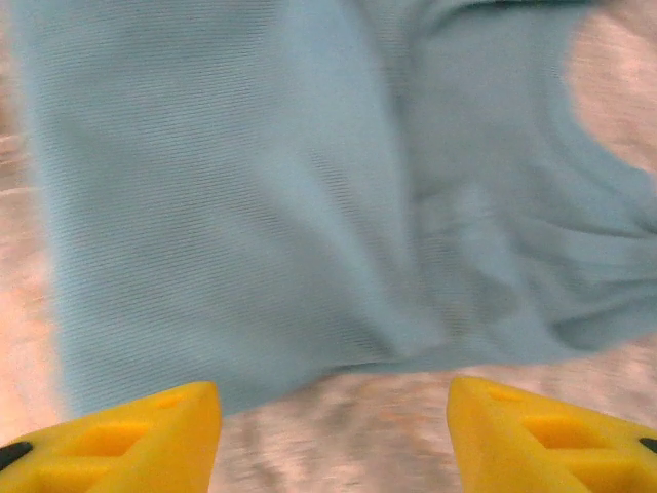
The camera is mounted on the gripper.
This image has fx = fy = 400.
Measured left/right from the fingertips, the teal fabric near <300, 190> sits 1.4 cm to the left.
Moving straight along its axis, the tool tip reaches the level of the teal fabric near <300, 190> after 10.7 cm.
